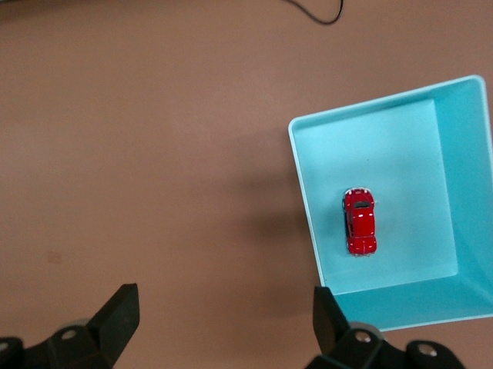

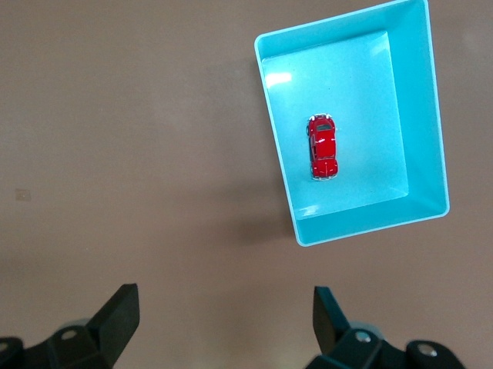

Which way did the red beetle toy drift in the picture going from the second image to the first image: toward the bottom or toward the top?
toward the bottom
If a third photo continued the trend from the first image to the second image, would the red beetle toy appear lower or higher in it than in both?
higher
